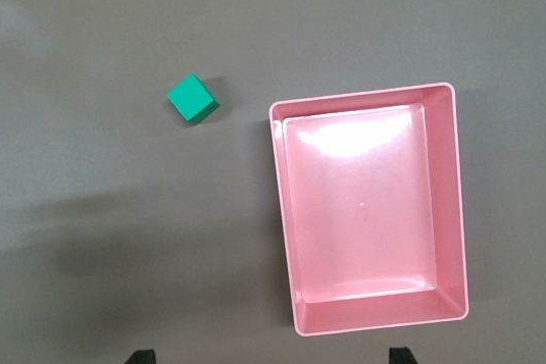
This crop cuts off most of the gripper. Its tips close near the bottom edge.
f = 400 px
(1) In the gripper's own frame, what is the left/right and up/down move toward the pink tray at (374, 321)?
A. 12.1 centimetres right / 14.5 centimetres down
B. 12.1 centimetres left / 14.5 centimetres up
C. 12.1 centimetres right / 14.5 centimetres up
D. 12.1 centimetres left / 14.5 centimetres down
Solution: A
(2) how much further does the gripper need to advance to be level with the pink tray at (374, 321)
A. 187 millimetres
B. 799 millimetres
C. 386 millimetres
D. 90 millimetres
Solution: C
